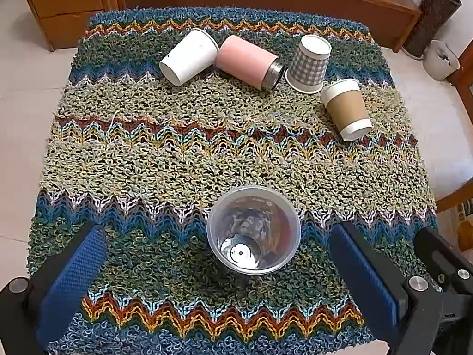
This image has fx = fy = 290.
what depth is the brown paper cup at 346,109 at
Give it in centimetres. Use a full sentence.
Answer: The depth of the brown paper cup at 346,109 is 39.5 centimetres.
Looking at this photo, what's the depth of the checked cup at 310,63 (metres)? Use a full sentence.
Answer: Along the camera's viewing axis, the checked cup at 310,63 is 0.421 metres out.
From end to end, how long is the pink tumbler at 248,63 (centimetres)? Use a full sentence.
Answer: In the real world, the longest dimension of the pink tumbler at 248,63 is about 10.7 centimetres.
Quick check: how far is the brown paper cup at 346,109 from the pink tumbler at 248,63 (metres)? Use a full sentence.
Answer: The distance separating the brown paper cup at 346,109 and the pink tumbler at 248,63 is roughly 0.167 metres.
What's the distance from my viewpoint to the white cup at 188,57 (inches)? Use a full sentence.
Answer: The white cup at 188,57 lies at roughly 16.9 inches from the camera.
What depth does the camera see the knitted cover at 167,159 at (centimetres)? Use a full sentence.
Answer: The knitted cover at 167,159 is at a depth of 40.4 centimetres.
